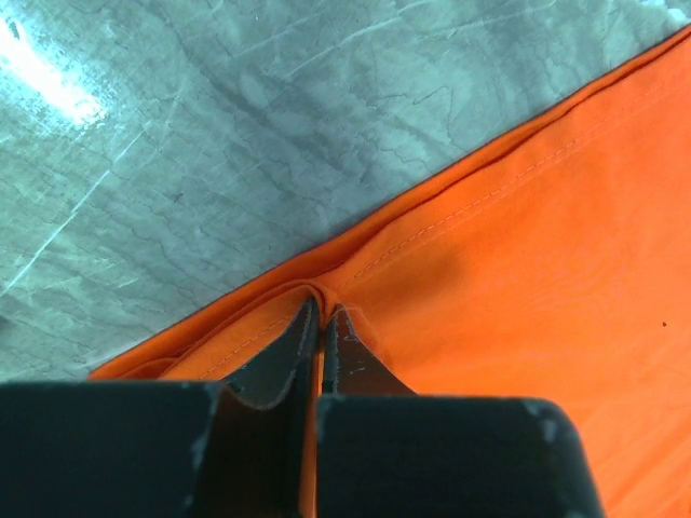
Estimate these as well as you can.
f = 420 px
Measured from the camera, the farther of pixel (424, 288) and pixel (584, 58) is pixel (424, 288).
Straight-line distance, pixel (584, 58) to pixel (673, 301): 0.16 m.
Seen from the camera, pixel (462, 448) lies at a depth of 0.03 m.
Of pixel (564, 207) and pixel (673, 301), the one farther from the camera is pixel (673, 301).
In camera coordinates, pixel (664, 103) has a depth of 0.15 m.
